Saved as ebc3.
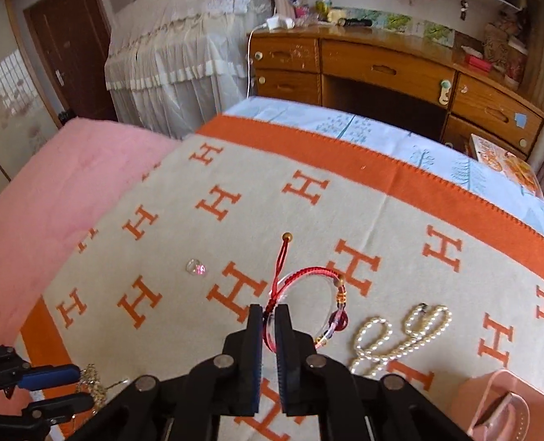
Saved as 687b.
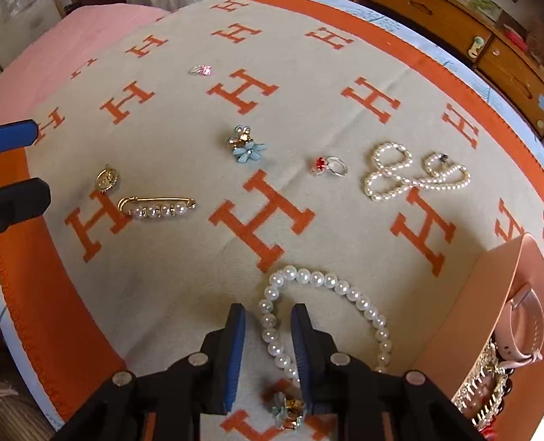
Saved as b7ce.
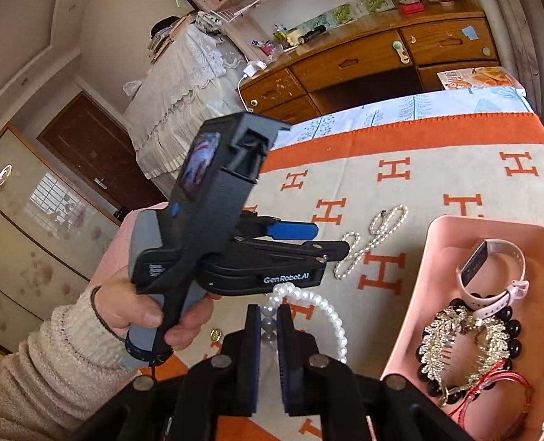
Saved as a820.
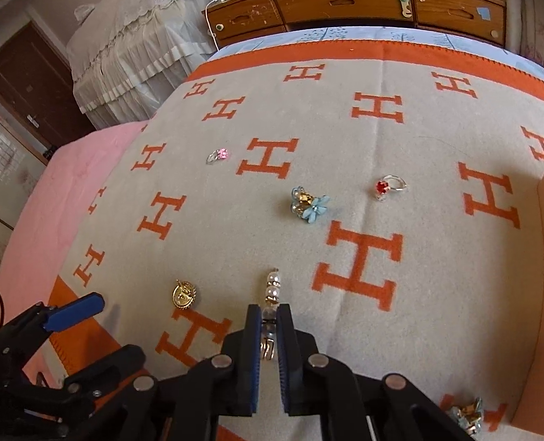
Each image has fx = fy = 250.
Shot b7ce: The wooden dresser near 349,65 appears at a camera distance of eighty-two centimetres.
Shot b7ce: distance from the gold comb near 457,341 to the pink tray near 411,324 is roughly four centimetres
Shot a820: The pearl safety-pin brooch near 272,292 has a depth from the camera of fourteen centimetres.
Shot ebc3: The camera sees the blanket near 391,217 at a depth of twenty-six centimetres.
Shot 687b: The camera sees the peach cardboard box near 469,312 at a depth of eleven centimetres.
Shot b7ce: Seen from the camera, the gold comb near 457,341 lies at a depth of fourteen centimetres.
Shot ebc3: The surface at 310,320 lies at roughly twenty centimetres from the camera.
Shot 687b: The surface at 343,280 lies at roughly thirteen centimetres from the camera.
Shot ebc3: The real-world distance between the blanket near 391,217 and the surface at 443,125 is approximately seventy-three centimetres.
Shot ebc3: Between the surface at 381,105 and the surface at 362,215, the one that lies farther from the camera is the surface at 381,105.
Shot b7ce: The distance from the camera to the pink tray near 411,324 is sixteen centimetres.
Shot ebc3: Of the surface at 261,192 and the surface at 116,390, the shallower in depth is the surface at 116,390.
